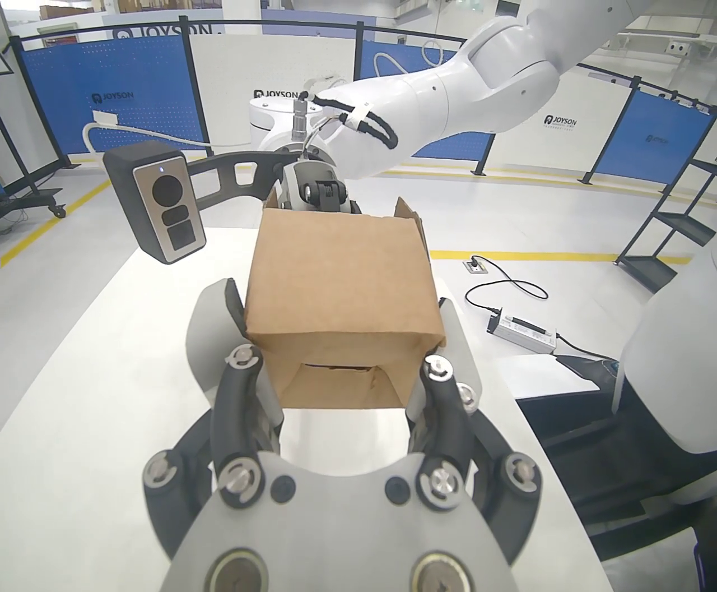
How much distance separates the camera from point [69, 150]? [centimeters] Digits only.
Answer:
246.8
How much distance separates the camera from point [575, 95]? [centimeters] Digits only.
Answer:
244.6
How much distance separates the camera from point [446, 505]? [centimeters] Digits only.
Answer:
5.4
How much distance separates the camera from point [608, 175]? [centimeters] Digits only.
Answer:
300.3
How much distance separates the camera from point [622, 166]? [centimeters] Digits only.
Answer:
290.1
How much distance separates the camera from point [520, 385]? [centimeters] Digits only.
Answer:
64.3
